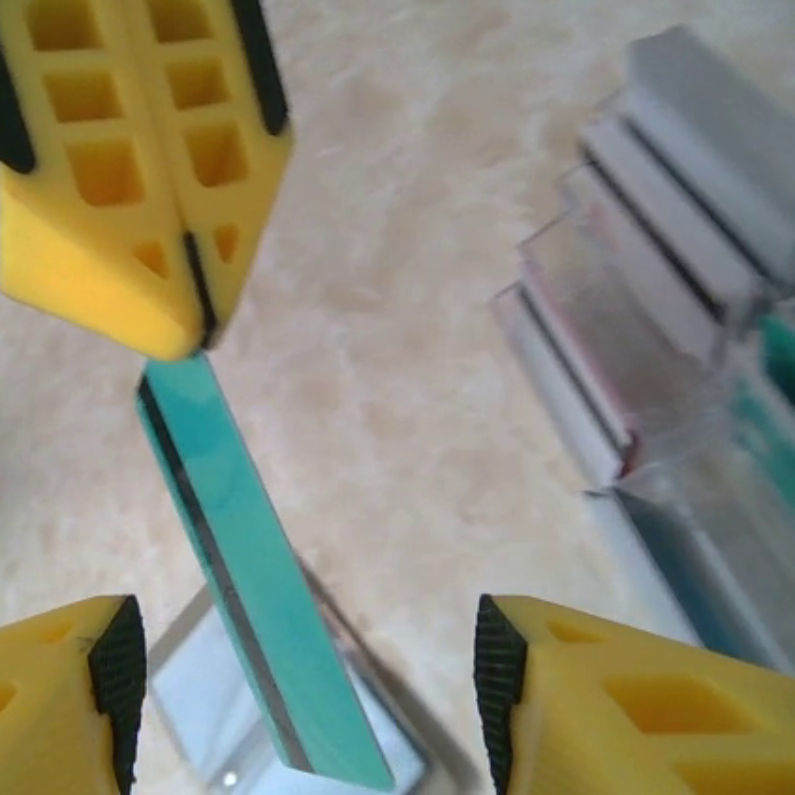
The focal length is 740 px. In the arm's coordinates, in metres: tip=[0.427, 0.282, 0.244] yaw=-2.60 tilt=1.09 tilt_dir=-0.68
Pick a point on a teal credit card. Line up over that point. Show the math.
Teal credit card: at (316, 722)
Spot straight below the gripper: (663, 726)
Error right in the image ≈ -0.024 m
Error up in the image ≈ -0.008 m
Image right, in the arm's axes = (cos(yaw), sin(yaw)) = (cos(-2.60), sin(-2.60)) = (-0.857, -0.516)
Image up, in the arm's axes = (-sin(yaw), cos(yaw)) = (0.516, -0.857)
Move = error right · image right + error up · image up = -0.024 · (-0.857, -0.516) + (-0.008) · (0.516, -0.857) = (0.016, 0.019) m
New position = tip + move = (0.427, 0.282) + (0.016, 0.019) = (0.443, 0.301) m
Distance to move = √(0.016² + 0.019²) = 0.025 m
Lined up already (within 0.02 m)? 0.025 ≥ 0.02, so no
